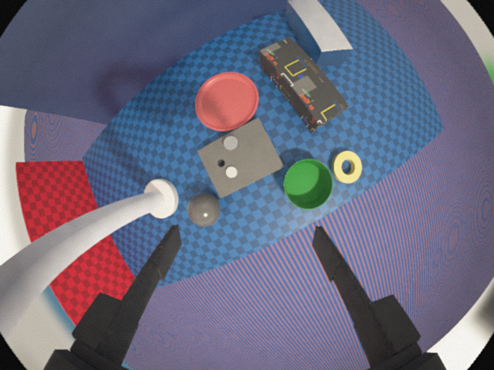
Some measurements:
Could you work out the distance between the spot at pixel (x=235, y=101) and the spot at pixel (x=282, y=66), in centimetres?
roughly 12.3 cm
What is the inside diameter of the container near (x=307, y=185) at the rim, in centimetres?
roughly 8.8 cm
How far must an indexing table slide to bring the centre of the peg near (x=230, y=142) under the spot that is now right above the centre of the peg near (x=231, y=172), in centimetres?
roughly 5.3 cm
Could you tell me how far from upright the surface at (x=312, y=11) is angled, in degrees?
roughly 90 degrees
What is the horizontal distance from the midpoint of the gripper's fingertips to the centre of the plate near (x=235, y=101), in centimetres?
roughly 20.6 cm
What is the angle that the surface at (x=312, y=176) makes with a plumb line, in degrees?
roughly 90 degrees
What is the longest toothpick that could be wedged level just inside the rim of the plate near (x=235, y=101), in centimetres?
roughly 13.0 cm
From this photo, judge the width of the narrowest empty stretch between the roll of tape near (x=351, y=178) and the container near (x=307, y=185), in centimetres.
roughly 1.8 cm
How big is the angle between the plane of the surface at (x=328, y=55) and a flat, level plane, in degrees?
roughly 90 degrees
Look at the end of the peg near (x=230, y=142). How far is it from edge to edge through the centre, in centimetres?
roughly 2.6 cm
